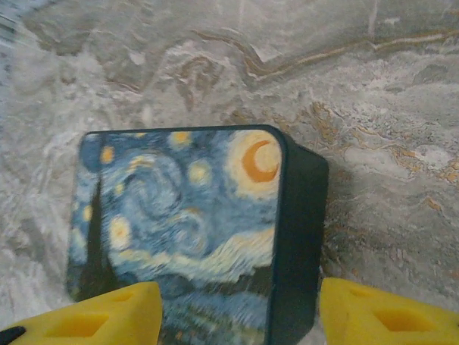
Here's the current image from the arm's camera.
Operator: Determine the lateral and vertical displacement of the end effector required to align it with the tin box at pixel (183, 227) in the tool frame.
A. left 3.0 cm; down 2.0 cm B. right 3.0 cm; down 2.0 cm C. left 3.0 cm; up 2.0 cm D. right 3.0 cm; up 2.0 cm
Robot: A
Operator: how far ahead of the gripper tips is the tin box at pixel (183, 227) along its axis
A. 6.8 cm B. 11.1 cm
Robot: A
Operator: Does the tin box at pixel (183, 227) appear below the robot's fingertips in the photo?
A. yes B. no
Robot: B
